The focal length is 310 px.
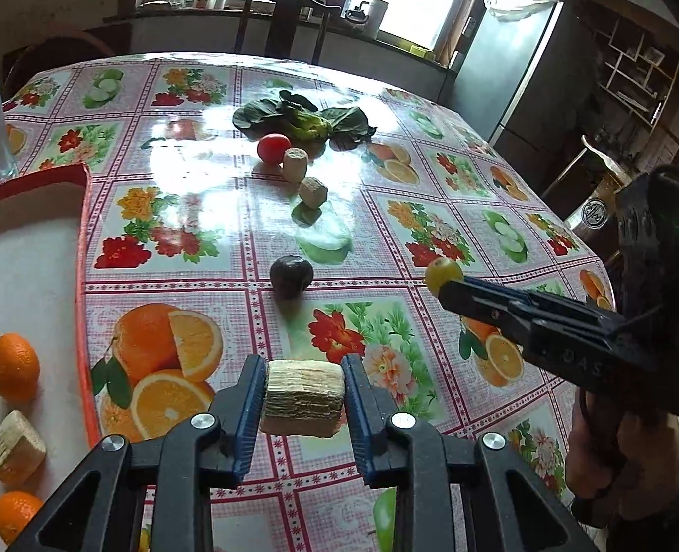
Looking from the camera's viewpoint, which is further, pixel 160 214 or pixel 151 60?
pixel 151 60

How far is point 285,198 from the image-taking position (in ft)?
0.849

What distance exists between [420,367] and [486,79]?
5.569 feet

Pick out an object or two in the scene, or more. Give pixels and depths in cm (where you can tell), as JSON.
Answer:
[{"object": "dark plum", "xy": [291, 277], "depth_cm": 18.4}, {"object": "fridge", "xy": [511, 67], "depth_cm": 107.6}, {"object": "chair", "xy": [285, 23], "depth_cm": 100.7}, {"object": "red tray", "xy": [19, 273]}, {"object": "red tomato", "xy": [273, 148], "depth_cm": 26.4}]

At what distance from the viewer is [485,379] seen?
0.207m

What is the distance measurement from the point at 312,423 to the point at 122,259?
0.534 ft

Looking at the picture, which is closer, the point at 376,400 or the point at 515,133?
the point at 376,400

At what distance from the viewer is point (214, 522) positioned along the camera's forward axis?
0.321 ft

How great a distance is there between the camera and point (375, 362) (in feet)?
0.610

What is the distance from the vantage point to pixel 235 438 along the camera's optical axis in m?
0.071

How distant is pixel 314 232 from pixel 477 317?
0.462 ft

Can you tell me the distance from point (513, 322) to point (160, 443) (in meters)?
0.153

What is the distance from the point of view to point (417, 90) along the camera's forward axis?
1524 mm

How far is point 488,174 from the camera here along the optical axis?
1.495 ft

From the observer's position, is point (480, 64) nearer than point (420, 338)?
No

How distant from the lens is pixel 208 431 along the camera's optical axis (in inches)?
2.74

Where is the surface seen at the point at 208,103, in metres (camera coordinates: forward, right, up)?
(0.311, -0.155, 0.218)

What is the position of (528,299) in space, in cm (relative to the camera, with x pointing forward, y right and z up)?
(17.0, 12.3, -1.4)
